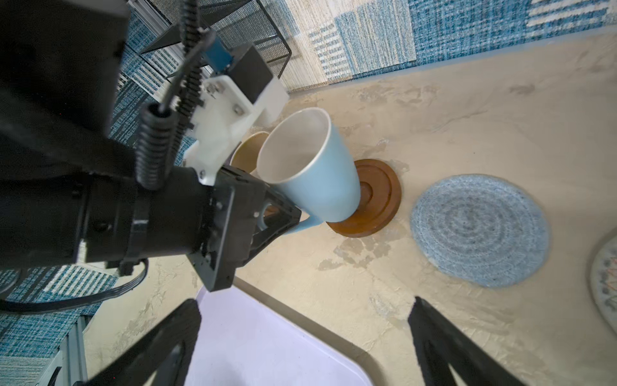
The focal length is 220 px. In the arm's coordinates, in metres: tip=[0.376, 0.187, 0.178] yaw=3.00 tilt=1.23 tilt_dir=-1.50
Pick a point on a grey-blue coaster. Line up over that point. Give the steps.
Grey-blue coaster: at (480, 230)
Where the gripper would land: (392, 350)
Gap right in the picture ≈ 0.107 m
Gap up in the picture ≈ 0.081 m
Picture right, in the arm's axes = (cos(yaw), sin(yaw)) = (cos(3.00), sin(3.00)) = (-0.990, 0.141)
Picture up, in the arm's axes = (-sin(yaw), cos(yaw)) = (-0.141, -0.990)
Move = gap right × picture right + gap up × picture up = 0.107 × (-0.990, 0.141) + 0.081 × (-0.141, -0.990) = (-0.117, -0.065) m
New position = tip + move = (0.376, 0.187) + (-0.117, -0.065) = (0.259, 0.122) m
Distance to move = √((-0.117)² + (-0.065)²) = 0.134 m
Already lined up (within 0.02 m)? 0.134 ≥ 0.02, so no
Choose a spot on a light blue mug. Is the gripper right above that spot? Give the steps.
Light blue mug: at (310, 167)
Where the gripper would land: (392, 350)
Gap right in the picture ≈ -0.005 m
Gap up in the picture ≈ 0.108 m
Picture right, in the arm's axes = (cos(yaw), sin(yaw)) = (cos(3.00), sin(3.00)) = (-0.990, 0.141)
Picture up, in the arm's axes = (-sin(yaw), cos(yaw)) = (-0.141, -0.990)
Move = gap right × picture right + gap up × picture up = -0.005 × (-0.990, 0.141) + 0.108 × (-0.141, -0.990) = (-0.010, -0.108) m
New position = tip + move = (0.376, 0.187) + (-0.010, -0.108) = (0.366, 0.079) m
Distance to move = √((-0.010)² + (-0.108)²) = 0.108 m
Lined up (within 0.02 m)? 0.108 ≥ 0.02, so no
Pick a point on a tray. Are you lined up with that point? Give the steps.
Tray: at (267, 351)
Where the gripper would land: (392, 350)
Gap right in the picture ≈ -0.146 m
Gap up in the picture ≈ 0.008 m
Picture right, in the arm's axes = (cos(yaw), sin(yaw)) = (cos(3.00), sin(3.00)) = (-0.990, 0.141)
Picture up, in the arm's axes = (-sin(yaw), cos(yaw)) = (-0.141, -0.990)
Move = gap right × picture right + gap up × picture up = -0.146 × (-0.990, 0.141) + 0.008 × (-0.141, -0.990) = (0.143, -0.029) m
New position = tip + move = (0.376, 0.187) + (0.143, -0.029) = (0.519, 0.158) m
Distance to move = √(0.143² + (-0.029)²) = 0.146 m
Lined up (within 0.02 m)? 0.146 ≥ 0.02, so no
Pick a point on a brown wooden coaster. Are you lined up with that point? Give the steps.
Brown wooden coaster: at (377, 197)
Where the gripper would land: (392, 350)
Gap right in the picture ≈ 0.024 m (measured in the arm's xy plane; from this camera angle, the point appears left of the landing spot)
Gap up in the picture ≈ 0.150 m
Picture right, in the arm's axes = (cos(yaw), sin(yaw)) = (cos(3.00), sin(3.00)) = (-0.990, 0.141)
Picture up, in the arm's axes = (-sin(yaw), cos(yaw)) = (-0.141, -0.990)
Move = gap right × picture right + gap up × picture up = 0.024 × (-0.990, 0.141) + 0.150 × (-0.141, -0.990) = (-0.045, -0.145) m
New position = tip + move = (0.376, 0.187) + (-0.045, -0.145) = (0.331, 0.042) m
Distance to move = √((-0.045)² + (-0.145)²) = 0.152 m
Lined up (within 0.02 m)? 0.152 ≥ 0.02, so no
